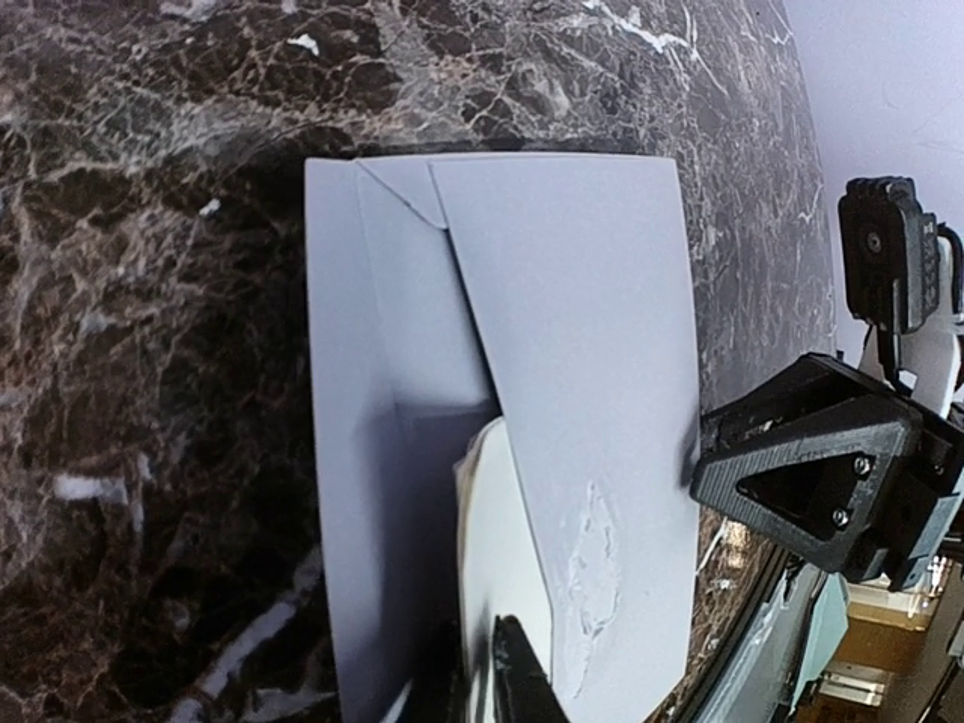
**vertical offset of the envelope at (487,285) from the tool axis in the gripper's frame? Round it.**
Move 2 inches up.

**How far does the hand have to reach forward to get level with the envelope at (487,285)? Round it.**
Estimated 2 inches.

